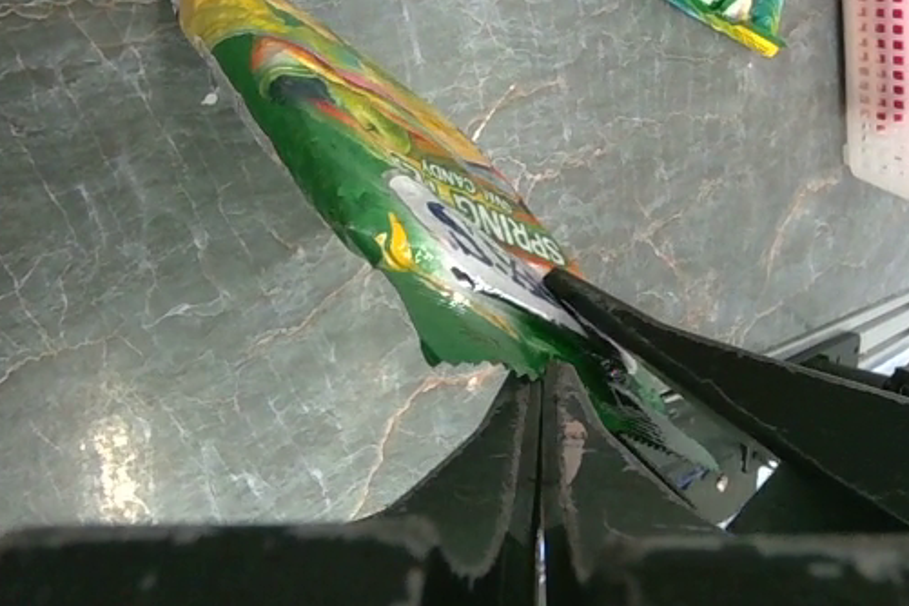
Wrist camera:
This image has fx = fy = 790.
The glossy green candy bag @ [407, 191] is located 1.7 inches from the end effector's fingertips.
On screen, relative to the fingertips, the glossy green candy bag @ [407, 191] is higher.
